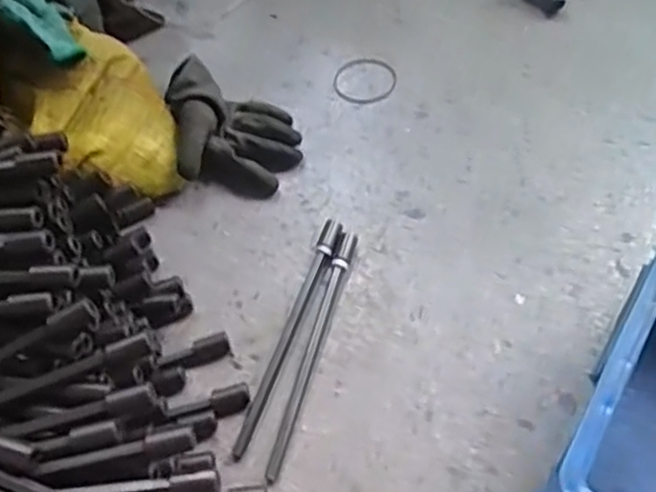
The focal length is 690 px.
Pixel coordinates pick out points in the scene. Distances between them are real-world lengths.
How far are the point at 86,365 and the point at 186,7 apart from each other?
1.881ft

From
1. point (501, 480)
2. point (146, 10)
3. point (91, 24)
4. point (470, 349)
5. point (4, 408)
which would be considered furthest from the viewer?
point (146, 10)

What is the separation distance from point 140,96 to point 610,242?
0.495m

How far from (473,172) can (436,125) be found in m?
0.078

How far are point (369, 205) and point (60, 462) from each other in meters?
0.373

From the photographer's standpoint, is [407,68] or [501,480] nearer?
[501,480]

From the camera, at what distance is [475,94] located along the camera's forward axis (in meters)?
0.766

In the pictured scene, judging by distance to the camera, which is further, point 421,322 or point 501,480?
point 421,322

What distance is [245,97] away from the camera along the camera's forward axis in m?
0.777

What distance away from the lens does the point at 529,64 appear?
2.575 ft

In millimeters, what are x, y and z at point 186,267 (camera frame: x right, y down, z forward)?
(-136, 21, 665)

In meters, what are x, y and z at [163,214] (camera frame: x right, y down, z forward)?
(-0.167, -0.032, 0.703)

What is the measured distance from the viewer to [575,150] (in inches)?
27.90

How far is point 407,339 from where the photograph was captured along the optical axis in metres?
0.607

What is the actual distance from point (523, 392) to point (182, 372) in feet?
0.950

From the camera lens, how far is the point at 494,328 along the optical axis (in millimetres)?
605

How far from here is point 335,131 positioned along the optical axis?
0.754 metres

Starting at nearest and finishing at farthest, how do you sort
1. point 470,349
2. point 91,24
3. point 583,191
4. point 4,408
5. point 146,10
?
1. point 4,408
2. point 470,349
3. point 583,191
4. point 91,24
5. point 146,10

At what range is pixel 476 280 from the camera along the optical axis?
24.84 inches

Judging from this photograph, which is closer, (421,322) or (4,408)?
(4,408)

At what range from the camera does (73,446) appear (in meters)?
0.450

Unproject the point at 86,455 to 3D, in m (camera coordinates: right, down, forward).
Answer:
(-0.157, 0.136, 0.451)

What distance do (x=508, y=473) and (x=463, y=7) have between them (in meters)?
0.575
